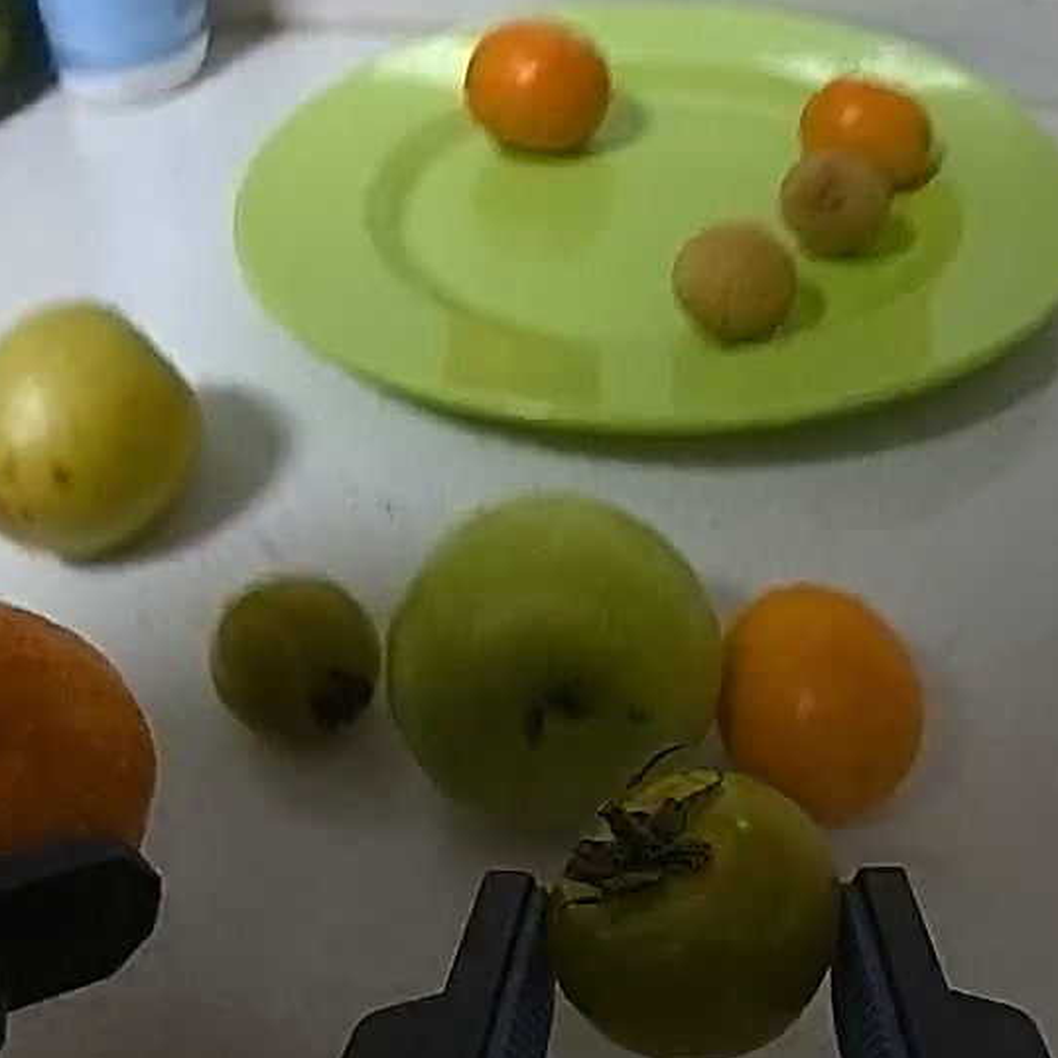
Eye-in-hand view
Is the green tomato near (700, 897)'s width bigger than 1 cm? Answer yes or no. Yes.
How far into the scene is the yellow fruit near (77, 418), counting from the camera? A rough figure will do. 20 cm.
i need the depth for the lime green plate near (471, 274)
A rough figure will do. 29 cm.
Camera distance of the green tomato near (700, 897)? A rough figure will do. 11 cm.
